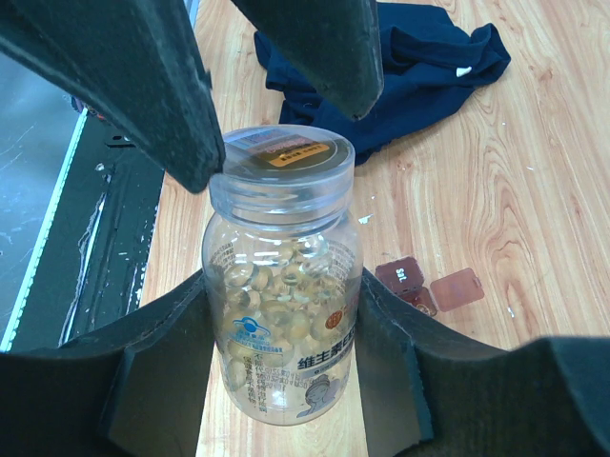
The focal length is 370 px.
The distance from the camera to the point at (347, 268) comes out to 4.1 inches.
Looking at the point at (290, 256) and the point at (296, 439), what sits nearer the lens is the point at (290, 256).
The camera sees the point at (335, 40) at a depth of 4.0 inches.
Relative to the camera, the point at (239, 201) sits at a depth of 3.4 inches.
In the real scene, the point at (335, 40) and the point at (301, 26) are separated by 0.5 inches, point to point.
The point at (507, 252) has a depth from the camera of 14.2 inches.
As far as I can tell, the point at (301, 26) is 4.2 inches from the camera.
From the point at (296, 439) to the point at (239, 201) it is 11.1 inches.
